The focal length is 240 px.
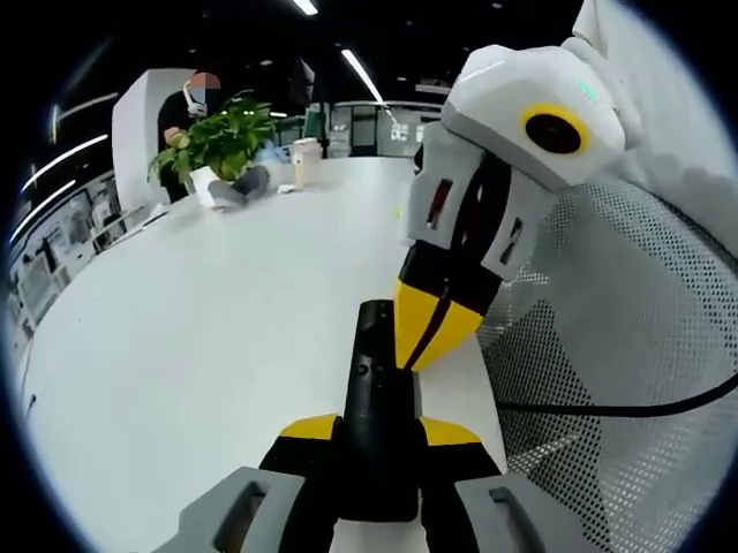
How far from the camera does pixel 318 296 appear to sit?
22.4cm

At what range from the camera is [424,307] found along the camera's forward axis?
13.0cm

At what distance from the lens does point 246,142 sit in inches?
18.20

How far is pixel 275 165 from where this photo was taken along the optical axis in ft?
1.880

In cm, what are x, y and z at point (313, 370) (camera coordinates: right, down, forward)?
(-4.8, 5.0, 15.9)

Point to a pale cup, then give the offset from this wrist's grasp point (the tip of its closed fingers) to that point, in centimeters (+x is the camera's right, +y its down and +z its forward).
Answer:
(306,161), offset (-19.1, -40.0, 40.9)

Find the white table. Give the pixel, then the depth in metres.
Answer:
[208, 346], 0.168 metres

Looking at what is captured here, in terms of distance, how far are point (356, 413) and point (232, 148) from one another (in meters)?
0.658

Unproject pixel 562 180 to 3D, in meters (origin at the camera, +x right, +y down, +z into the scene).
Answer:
(0.090, -0.059, 0.087)

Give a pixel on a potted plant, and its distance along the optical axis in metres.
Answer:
(219,144), 0.410 metres

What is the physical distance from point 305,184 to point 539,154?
1.992 feet

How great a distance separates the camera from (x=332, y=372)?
0.158 metres

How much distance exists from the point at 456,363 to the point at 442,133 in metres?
0.144

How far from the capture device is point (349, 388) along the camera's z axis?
138 millimetres

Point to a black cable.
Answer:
(623, 409)

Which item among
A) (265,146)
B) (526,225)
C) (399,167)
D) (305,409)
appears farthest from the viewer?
(399,167)

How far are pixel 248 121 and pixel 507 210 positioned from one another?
26.57 inches

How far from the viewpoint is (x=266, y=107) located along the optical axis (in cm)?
47.8

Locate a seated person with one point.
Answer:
(190, 111)

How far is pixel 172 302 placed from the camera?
21.2 centimetres

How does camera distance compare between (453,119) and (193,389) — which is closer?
(453,119)

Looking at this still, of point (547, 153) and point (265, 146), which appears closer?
point (547, 153)

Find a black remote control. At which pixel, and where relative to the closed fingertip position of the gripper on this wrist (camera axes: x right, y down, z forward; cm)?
(376, 393), offset (0.0, -0.1, -0.3)
